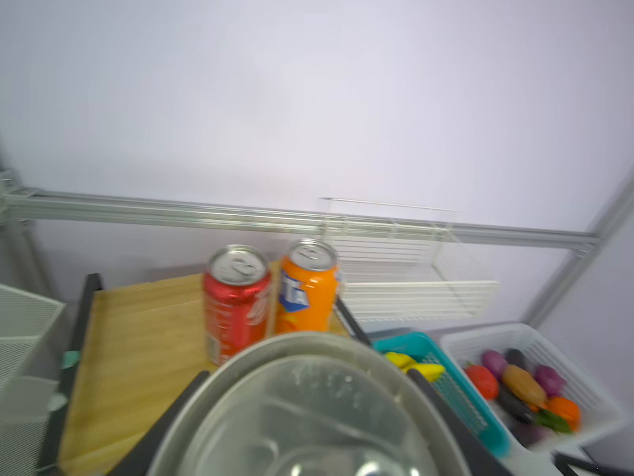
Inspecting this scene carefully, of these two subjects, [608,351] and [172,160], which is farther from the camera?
[608,351]

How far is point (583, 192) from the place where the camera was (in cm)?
60.6

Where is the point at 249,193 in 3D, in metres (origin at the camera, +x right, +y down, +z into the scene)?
(-0.117, -0.071, 0.458)

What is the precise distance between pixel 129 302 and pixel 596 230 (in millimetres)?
980

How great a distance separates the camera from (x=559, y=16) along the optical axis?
407 millimetres

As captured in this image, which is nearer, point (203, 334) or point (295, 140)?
point (203, 334)

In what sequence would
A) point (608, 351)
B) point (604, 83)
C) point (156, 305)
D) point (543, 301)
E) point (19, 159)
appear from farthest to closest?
point (543, 301)
point (608, 351)
point (604, 83)
point (19, 159)
point (156, 305)

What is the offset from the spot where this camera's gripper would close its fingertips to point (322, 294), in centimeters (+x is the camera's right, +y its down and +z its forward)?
(0.9, 0.3, 17.3)

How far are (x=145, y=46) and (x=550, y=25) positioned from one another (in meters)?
0.584

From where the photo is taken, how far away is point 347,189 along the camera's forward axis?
48.7 cm

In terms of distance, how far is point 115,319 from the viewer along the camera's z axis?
0.306 m

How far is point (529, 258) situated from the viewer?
693mm

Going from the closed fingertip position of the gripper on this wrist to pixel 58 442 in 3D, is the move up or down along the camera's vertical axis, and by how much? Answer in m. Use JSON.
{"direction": "down", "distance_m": 0.091}

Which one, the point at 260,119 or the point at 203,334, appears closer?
the point at 203,334

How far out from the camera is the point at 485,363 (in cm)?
74.5

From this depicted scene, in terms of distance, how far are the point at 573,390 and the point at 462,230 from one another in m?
0.534

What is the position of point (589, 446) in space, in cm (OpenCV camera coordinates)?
(67.8, 48.3, 68.7)

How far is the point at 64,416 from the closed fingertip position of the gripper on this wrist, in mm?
237

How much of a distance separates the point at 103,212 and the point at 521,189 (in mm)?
780

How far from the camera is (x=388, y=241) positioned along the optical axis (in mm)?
562

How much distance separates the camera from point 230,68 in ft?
1.184

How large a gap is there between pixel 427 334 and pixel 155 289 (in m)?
0.704

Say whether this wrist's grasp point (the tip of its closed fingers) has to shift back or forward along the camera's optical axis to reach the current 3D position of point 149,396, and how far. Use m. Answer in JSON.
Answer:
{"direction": "forward", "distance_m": 0.154}

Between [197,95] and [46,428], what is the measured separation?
36.6 cm

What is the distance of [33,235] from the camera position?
425mm

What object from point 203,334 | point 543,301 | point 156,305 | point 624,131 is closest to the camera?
point 203,334

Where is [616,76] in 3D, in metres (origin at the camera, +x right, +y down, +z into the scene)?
(0.524, -0.263, 0.478)
